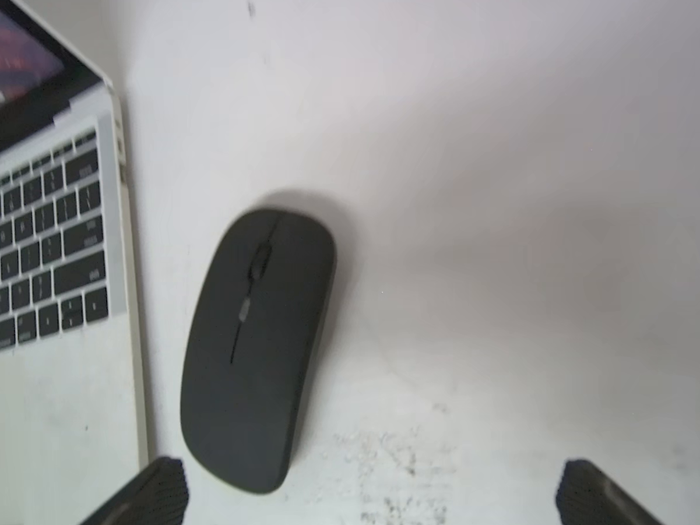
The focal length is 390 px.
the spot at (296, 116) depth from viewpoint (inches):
7.3
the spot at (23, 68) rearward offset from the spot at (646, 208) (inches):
3.2
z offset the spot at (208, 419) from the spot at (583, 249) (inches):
1.3
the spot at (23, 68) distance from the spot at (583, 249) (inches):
11.1
